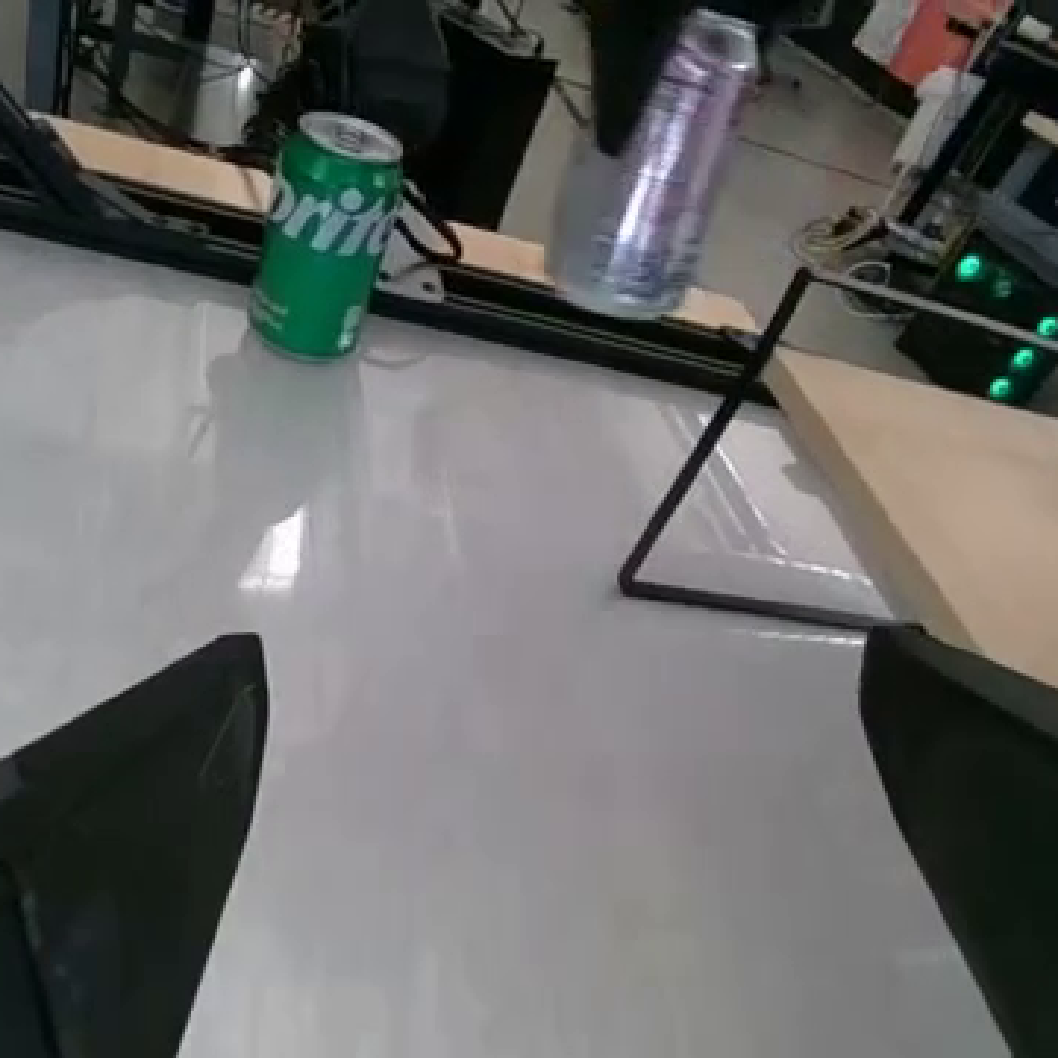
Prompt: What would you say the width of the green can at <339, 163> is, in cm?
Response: 6 centimetres

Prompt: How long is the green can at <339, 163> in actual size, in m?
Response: 0.13 metres

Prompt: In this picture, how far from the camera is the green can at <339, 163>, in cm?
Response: 48 centimetres

